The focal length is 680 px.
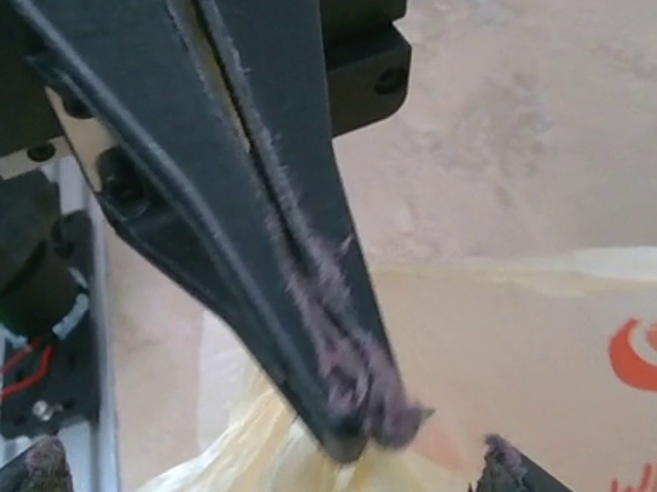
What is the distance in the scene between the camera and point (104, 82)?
8.2 centimetres

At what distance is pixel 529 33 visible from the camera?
1.984 feet

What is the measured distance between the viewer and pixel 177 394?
442mm

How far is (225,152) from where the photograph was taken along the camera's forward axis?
8.2 cm

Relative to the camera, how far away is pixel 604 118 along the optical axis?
1.714ft

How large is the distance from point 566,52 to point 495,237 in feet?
0.67

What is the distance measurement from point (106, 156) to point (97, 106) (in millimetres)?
39

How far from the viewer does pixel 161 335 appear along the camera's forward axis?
0.47m

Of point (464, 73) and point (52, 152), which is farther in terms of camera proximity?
point (464, 73)

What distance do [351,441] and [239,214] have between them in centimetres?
2.9

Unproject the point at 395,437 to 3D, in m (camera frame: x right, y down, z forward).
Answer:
(0.007, 0.022, 0.078)

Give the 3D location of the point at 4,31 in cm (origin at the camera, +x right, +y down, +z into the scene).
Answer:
(-5.1, -3.4, 10.2)

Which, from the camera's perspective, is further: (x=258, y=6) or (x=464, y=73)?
(x=464, y=73)

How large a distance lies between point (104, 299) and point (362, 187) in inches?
8.48

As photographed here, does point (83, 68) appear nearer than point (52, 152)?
Yes

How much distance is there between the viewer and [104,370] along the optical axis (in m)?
0.47

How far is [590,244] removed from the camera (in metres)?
0.46
